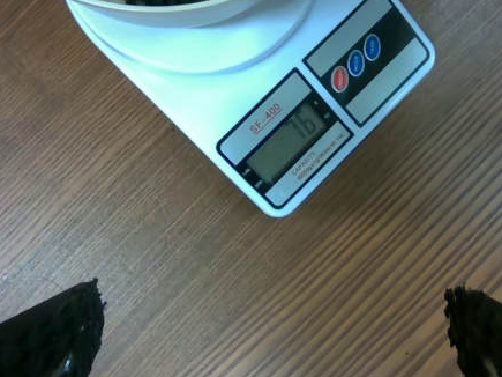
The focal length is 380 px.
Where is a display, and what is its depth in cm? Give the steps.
Location: (302, 126)
Edge pixels: (257, 173), (316, 114)
Apparent size = sqrt((316 - 257)^2 + (173 - 114)^2) = 83 px
Physical size ≈ 5.0 cm
Depth = focal length * physical size / apparent size = 380 * 5.0 / 83 = 22.9 cm
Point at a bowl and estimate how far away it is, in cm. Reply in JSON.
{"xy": [200, 14], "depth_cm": 14.4}
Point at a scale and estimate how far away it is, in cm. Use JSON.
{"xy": [277, 83], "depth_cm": 22.1}
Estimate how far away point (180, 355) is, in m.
0.242
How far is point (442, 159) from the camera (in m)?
0.262
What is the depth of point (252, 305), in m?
0.247
